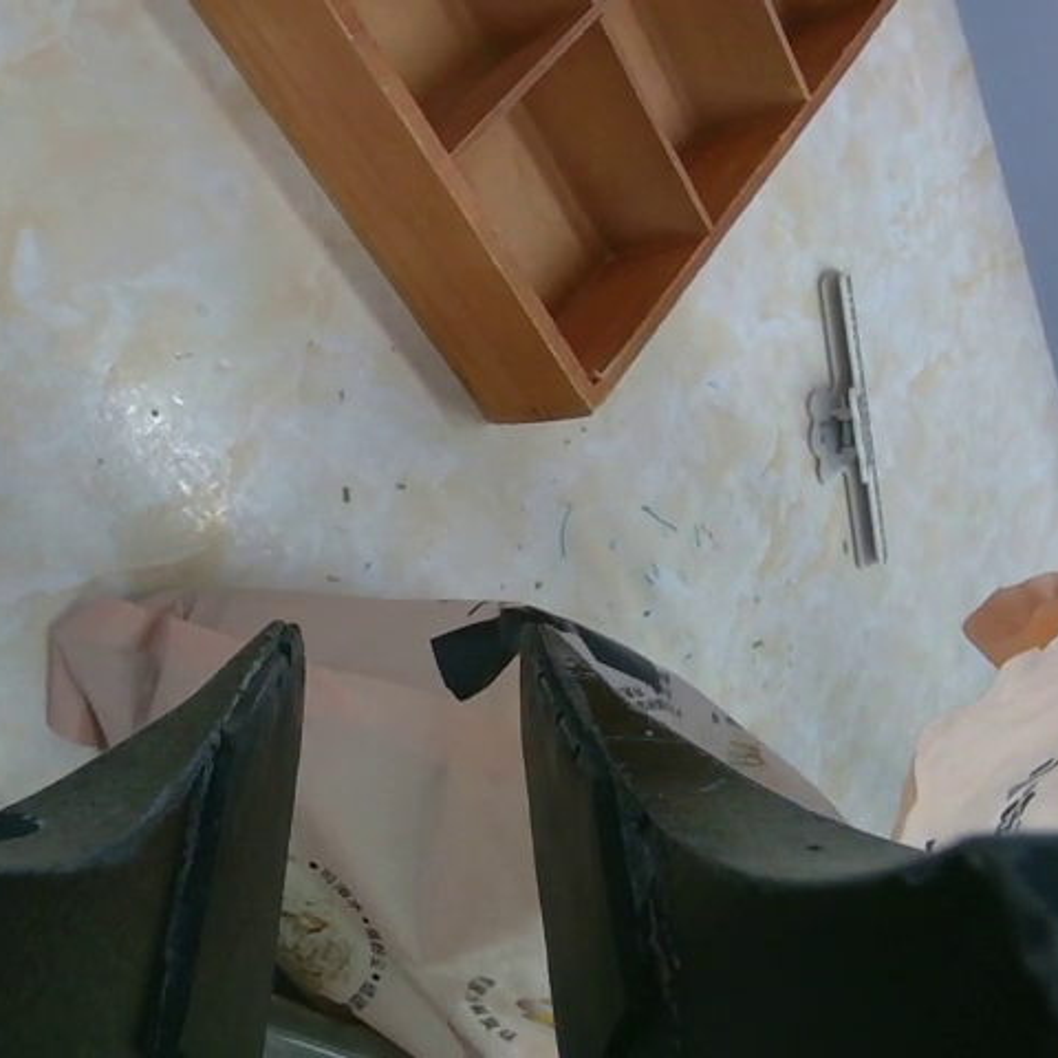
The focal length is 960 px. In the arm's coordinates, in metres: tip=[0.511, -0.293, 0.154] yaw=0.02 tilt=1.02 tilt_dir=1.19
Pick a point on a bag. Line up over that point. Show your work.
Bag: at (411, 920)
Where the gripper would land: (164, 613)
Gap right in the picture ≈ 0.038 m
Gap up in the picture ≈ -0.067 m
Picture right, in the arm's axes = (cos(yaw), sin(yaw)) = (cos(0.02), sin(0.02)) = (1.000, 0.020)
Picture up, in the arm's axes = (-sin(yaw), cos(yaw)) = (-0.020, 1.000)
Move = gap right × picture right + gap up × picture up = 0.038 × (1.000, 0.020) + (-0.067) × (-0.020, 1.000) = (0.039, -0.066) m
New position = tip + move = (0.511, -0.293) + (0.039, -0.066) = (0.550, -0.359) m
Length of the move = √(0.039² + (-0.066)²) = 0.077 m
Lined up to begin with (within 0.02 m)? 0.077 ≥ 0.02, so no
